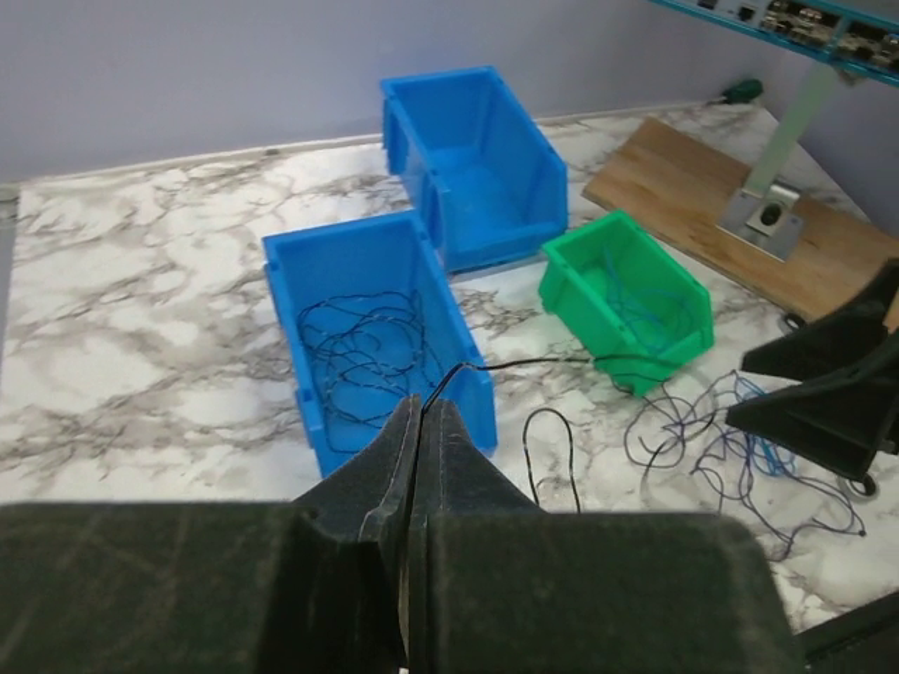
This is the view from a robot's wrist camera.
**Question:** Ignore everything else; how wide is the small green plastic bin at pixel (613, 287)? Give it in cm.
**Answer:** 13.2 cm

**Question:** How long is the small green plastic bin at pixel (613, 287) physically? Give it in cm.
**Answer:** 18.4 cm

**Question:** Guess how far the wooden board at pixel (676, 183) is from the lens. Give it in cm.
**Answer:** 76.9 cm

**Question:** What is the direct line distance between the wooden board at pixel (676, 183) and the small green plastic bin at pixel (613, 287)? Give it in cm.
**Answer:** 22.4 cm

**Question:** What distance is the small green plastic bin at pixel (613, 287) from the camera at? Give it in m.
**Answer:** 0.664 m

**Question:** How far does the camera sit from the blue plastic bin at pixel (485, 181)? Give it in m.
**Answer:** 0.741 m

